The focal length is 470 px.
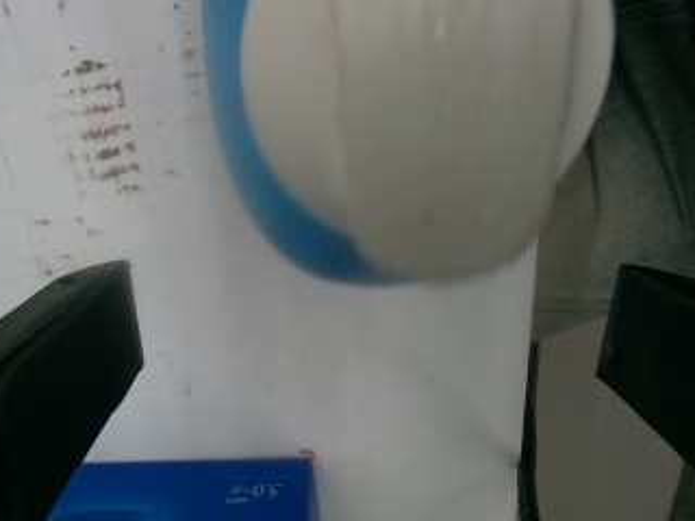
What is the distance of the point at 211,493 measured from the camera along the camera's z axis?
30.3cm

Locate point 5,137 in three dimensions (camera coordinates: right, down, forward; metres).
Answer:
(-0.192, -0.069, 0.252)

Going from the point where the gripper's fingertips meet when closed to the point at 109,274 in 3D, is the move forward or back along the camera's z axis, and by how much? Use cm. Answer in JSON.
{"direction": "back", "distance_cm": 3.1}

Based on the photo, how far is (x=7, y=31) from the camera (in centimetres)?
23.4

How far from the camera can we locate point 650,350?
0.09 m

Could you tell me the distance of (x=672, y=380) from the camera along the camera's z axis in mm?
81

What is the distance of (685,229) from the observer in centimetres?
36.3

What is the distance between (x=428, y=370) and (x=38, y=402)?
0.874 ft

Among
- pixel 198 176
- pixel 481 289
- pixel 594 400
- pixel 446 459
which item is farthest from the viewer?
pixel 594 400

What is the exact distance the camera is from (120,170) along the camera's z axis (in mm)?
259

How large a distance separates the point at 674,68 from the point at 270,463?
0.40 metres

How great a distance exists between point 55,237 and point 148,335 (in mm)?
81

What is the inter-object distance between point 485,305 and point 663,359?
211mm

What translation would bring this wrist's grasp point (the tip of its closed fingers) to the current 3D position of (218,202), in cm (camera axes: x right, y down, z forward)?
(-7.8, -4.1, 15.3)

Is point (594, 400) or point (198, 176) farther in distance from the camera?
point (594, 400)

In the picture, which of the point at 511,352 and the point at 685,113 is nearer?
the point at 511,352

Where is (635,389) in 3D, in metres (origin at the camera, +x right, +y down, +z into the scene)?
(0.052, 0.024, 0.089)

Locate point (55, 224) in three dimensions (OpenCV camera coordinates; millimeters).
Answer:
(-173, -21, 269)

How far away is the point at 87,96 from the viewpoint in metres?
0.25

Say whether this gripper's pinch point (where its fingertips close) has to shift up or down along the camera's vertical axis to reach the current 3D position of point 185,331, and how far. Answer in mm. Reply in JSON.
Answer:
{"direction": "down", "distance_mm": 37}

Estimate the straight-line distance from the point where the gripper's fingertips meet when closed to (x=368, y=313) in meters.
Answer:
0.18

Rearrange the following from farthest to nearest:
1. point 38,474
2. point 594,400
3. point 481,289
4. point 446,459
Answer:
point 594,400 → point 446,459 → point 481,289 → point 38,474

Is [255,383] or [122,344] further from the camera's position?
[255,383]

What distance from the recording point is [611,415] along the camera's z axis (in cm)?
114.9

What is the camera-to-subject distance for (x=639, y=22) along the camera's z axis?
0.35 metres

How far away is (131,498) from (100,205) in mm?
193

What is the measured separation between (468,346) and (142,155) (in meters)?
0.23
